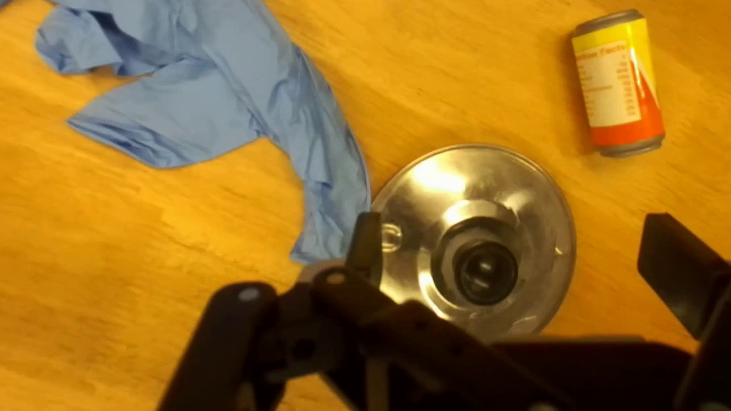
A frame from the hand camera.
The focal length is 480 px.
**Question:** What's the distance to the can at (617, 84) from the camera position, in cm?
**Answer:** 18.8 cm

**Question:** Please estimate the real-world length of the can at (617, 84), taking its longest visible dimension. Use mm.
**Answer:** 55 mm

